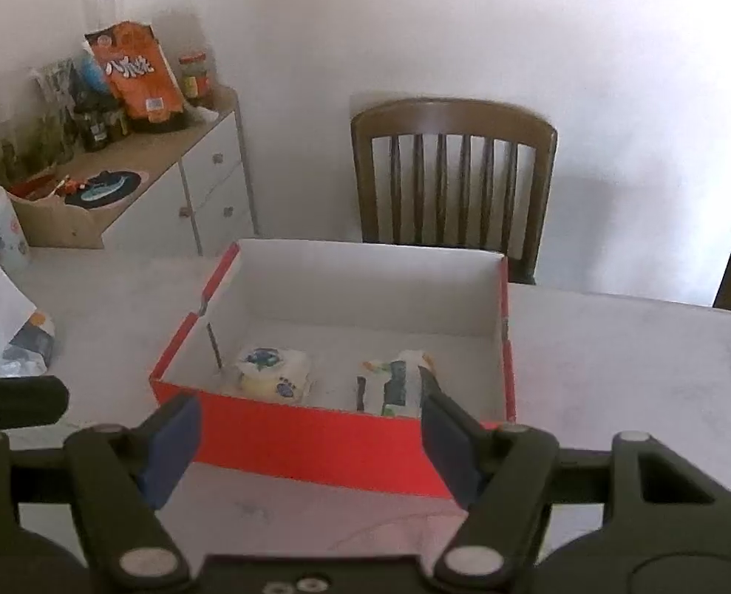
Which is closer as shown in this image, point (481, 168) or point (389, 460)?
point (389, 460)

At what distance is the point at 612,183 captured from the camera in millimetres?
1197

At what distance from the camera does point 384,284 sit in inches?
22.13

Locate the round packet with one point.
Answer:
[270, 373]

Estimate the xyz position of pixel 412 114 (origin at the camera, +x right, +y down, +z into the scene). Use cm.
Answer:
(10.7, -39.3, 114.9)

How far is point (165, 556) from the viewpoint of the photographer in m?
0.056

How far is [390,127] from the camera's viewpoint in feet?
3.824

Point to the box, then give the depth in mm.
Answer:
[326, 447], 409 mm

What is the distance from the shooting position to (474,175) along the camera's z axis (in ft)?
4.061

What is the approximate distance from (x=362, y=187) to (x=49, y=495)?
3.939 feet

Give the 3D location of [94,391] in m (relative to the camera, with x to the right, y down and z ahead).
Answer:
(-0.290, 0.105, 0.538)

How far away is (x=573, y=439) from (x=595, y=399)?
5.8 cm

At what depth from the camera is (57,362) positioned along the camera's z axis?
0.574 meters

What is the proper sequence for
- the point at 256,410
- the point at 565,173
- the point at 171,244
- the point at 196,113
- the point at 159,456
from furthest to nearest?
the point at 565,173 > the point at 196,113 > the point at 171,244 > the point at 256,410 > the point at 159,456

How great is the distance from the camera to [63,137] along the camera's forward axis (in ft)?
3.139

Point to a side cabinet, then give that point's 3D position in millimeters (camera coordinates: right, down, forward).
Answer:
[149, 183], at (-376, -198, 899)

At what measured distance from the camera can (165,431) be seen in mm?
105

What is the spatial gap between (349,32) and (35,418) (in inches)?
44.08

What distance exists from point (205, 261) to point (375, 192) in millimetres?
635

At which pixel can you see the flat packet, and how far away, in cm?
(392,379), 46.8 cm

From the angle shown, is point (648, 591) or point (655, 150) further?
point (655, 150)
